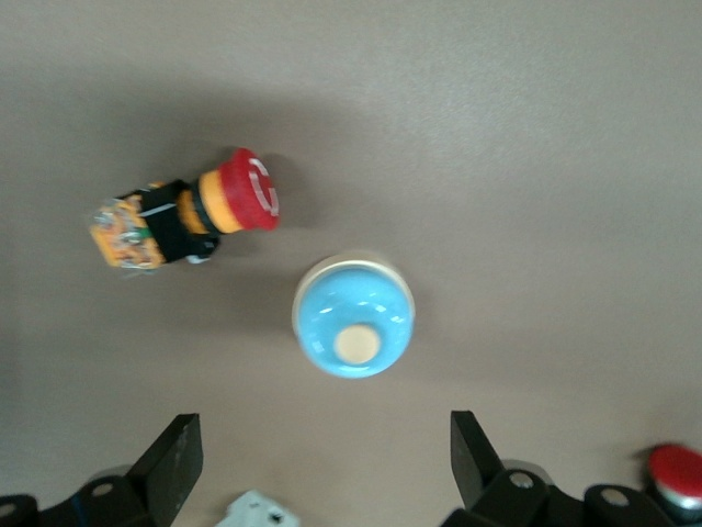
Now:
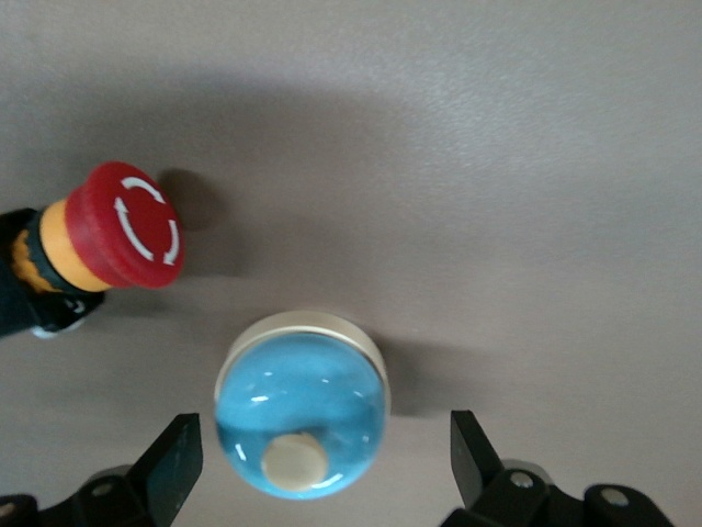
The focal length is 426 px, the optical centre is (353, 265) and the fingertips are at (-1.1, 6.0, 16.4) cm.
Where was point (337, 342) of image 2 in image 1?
[382, 272]
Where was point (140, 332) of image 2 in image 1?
[241, 267]
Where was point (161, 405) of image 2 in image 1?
[251, 320]
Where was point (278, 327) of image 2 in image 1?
[341, 261]
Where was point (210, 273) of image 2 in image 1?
[290, 226]
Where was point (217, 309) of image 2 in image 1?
[294, 251]
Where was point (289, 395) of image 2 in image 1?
[353, 302]
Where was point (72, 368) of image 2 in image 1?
[192, 293]
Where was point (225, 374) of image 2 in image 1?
[304, 293]
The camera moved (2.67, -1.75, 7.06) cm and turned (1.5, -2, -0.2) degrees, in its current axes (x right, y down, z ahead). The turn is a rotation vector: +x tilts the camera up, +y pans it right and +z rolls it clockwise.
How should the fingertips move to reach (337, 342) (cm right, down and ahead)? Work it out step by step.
Match in image 1: (382, 272)
Lens distortion: small
Without the rotation = (382, 272) rotated by (-1.5, 2, 0.2) degrees = (397, 283)
Disparity in x = 397 - 337 = 60 px
Pixels from centre = 397 - 353 = 44 px
Depth = (focal length * move right - pixels from centre * move ahead) / disparity = (426 * 2.67 - 44 * 7.06) / 60 = (1137.42 - 310.64) / 60 = 826.78 / 60 = 13.8 cm
Right of the camera = (x - centre x) * depth / focal length = (337 - 353) * 13.8 / 426 = -0.5 cm
Down from the camera = (y - centre y) * depth / focal length = (342 - 265) * 13.8 / 426 = 2.5 cm
From the fingertips = (right, down, depth) - fingertips = (-0.5, 2.5, 13.8) - (-1.1, 6.0, 16.4) = (0.6, -3.5, -2.6) cm
Between the fingers? no
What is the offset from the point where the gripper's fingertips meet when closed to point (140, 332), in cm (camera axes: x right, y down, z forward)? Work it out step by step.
Match in image 1: (241, 267)
Lens distortion: small
Without the rotation = (241, 267) rotated by (-1.5, 2, 0.2) degrees = (257, 278)
Disparity in x = 257 - 140 = 117 px
Pixels from centre = 257 - 353 = -96 px
Depth = (focal length * move right - pixels from centre * move ahead) / disparity = (426 * 2.67 - (-96) * 7.06) / 117 = (1137.42 - (-677.76)) / 117 = 1815.18 / 117 = 15.5 cm
Right of the camera = (x - centre x) * depth / focal length = (140 - 353) * 15.5 / 426 = -7.8 cm
Down from the camera = (y - centre y) * depth / focal length = (332 - 265) * 15.5 / 426 = 2.4 cm
From the fingertips = (right, down, depth) - fingertips = (-7.8, 2.4, 15.5) - (-1.1, 6.0, 16.4) = (-6.7, -3.6, -0.9) cm
Between the fingers? no
